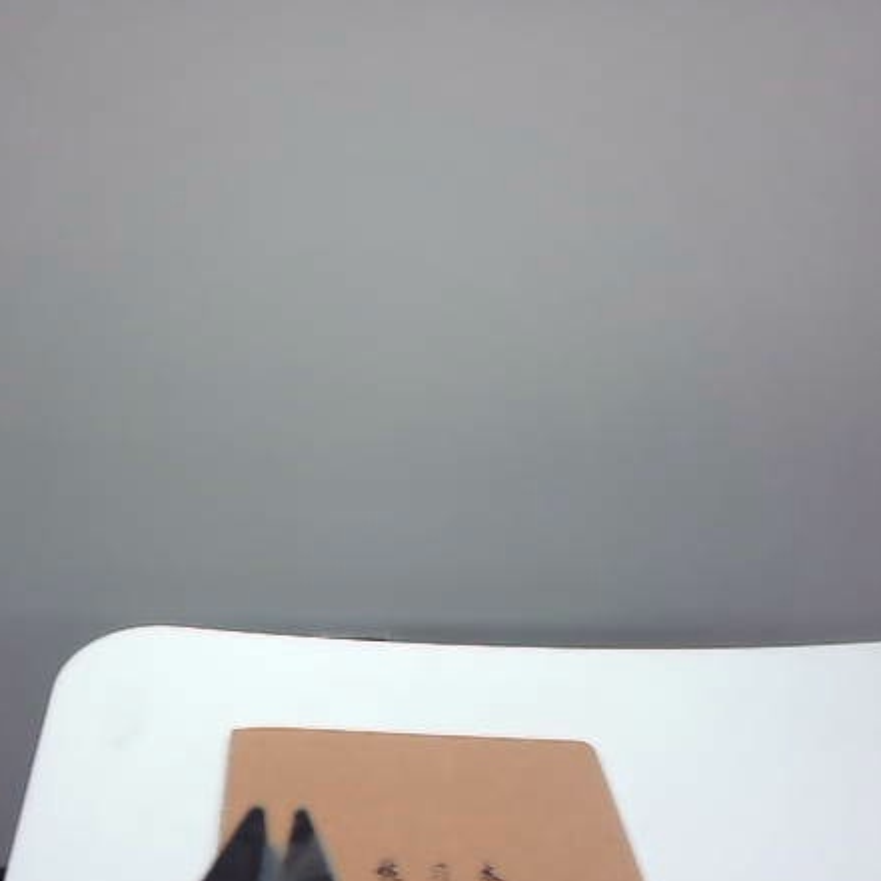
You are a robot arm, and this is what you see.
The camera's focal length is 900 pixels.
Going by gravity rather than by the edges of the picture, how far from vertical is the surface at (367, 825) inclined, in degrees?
89°

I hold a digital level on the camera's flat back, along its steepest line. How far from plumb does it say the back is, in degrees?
26°

